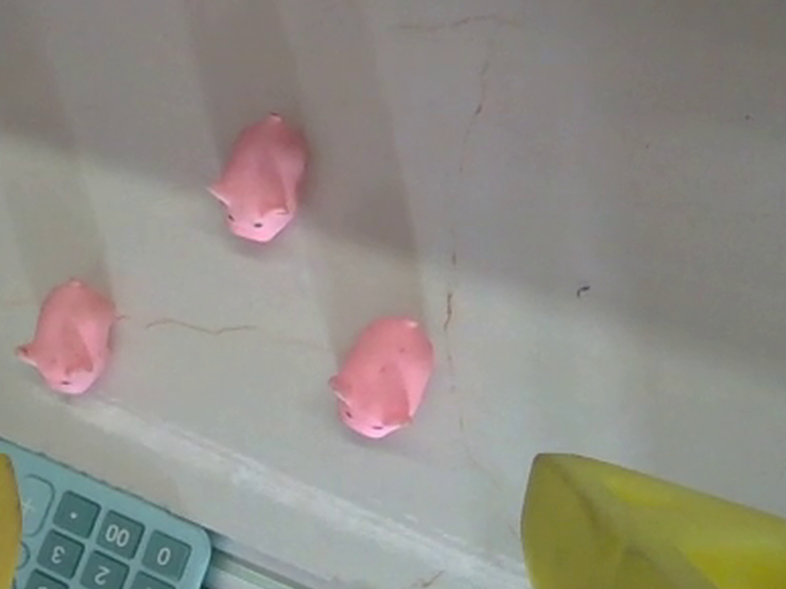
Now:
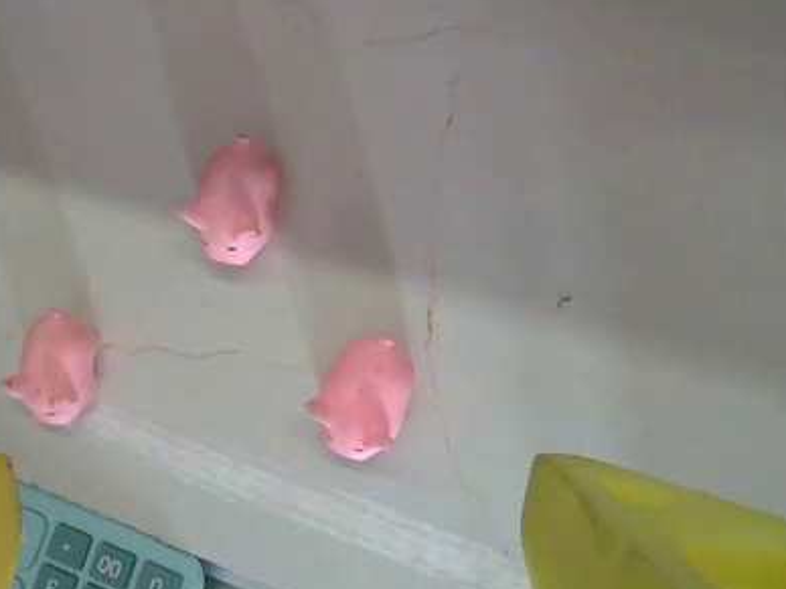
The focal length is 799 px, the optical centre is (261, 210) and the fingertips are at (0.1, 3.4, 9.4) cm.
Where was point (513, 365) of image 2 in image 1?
[530, 350]
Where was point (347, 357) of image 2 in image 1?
[370, 336]
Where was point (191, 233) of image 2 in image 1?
[217, 208]
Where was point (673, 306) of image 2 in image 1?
[688, 300]
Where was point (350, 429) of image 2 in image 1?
[371, 407]
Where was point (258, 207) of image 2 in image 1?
[286, 185]
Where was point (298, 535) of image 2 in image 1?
[309, 509]
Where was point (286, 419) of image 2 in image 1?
[302, 396]
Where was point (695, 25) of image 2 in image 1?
[724, 28]
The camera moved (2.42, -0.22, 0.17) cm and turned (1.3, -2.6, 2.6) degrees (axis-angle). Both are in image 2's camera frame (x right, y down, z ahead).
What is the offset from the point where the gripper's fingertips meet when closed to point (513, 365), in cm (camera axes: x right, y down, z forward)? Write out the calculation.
Match in image 1: (530, 350)
Lens distortion: small
Corrected for the turn = (530, 350) rotated by (-1.3, 2.6, -2.6) degrees = (579, 358)
Shift in x = 579 - 513 = 66 px
Pixels from centre = 579 - 261 = 318 px
Depth = (focal length * move right - pixels from centre * move ahead) / shift = (799 * 2.42 - 318 * 0.17) / 66 = (1933.58 - 54.06) / 66 = 1879.52 / 66 = 28.5 cm
Right of the camera = (x - centre x) * depth / focal length = (513 - 261) * 28.5 / 799 = 9.0 cm
Down from the camera = (y - centre y) * depth / focal length = (365 - 210) * 28.5 / 799 = 5.5 cm
From the fingertips = (right, down, depth) - fingertips = (9.0, 5.5, 28.5) - (0.1, 3.4, 9.4) = (8.9, 2.1, 19.1) cm
Would closing now pinch that exact spot? no
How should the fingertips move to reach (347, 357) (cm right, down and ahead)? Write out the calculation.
Match in image 1: (370, 336)
Lens distortion: small
Corrected for the turn = (370, 336) rotated by (-1.3, 2.6, -2.6) degrees = (414, 350)
Shift in x = 414 - 347 = 67 px
Pixels from centre = 414 - 261 = 153 px
Depth = (focal length * move right - pixels from centre * move ahead) / shift = (799 * 2.42 - 153 * 0.17) / 67 = (1933.58 - 26.01) / 67 = 1907.57 / 67 = 28.5 cm
Right of the camera = (x - centre x) * depth / focal length = (347 - 261) * 28.5 / 799 = 3.1 cm
Down from the camera = (y - centre y) * depth / focal length = (357 - 210) * 28.5 / 799 = 5.2 cm
From the fingertips = (right, down, depth) - fingertips = (3.1, 5.2, 28.5) - (0.1, 3.4, 9.4) = (3.0, 1.8, 19.1) cm
Would closing now pinch that exact spot? no
